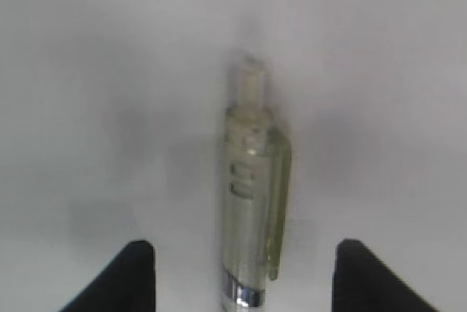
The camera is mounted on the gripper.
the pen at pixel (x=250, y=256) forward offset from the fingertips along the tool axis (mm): 8
